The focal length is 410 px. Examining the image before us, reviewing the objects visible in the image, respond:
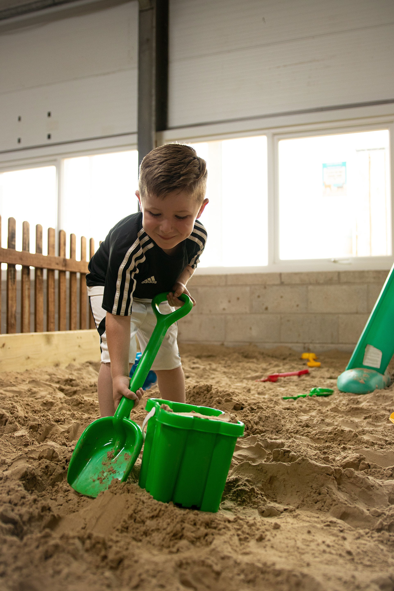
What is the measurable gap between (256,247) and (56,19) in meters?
4.08

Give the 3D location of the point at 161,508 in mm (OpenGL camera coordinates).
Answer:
(-88, -523, -997)

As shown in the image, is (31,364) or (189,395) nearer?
(189,395)

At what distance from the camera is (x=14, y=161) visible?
5574 millimetres

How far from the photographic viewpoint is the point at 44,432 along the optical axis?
1.61 meters

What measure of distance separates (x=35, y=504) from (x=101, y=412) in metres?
0.53

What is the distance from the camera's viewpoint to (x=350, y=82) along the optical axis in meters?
4.19

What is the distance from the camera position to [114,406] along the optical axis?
60.4 inches

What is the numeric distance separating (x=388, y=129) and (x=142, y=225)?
12.1 feet

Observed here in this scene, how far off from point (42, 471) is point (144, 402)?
3.05ft

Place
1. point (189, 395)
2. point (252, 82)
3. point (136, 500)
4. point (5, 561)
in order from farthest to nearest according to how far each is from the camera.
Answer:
point (252, 82)
point (189, 395)
point (136, 500)
point (5, 561)

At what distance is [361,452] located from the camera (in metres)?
1.50

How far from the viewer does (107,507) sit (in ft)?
3.29

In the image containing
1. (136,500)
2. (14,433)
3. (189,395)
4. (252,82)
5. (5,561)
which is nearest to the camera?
(5,561)

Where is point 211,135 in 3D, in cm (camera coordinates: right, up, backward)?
(17, 184, -468)

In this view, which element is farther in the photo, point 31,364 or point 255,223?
point 255,223

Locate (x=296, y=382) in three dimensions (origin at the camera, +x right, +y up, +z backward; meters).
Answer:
(0.72, -0.63, -2.93)

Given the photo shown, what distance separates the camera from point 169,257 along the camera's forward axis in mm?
1498

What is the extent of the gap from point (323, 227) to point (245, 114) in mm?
1552

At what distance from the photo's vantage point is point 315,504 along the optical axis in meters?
1.16

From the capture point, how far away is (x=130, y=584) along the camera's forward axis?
0.75 meters

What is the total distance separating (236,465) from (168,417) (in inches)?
18.5

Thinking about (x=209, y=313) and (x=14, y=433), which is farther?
(x=209, y=313)
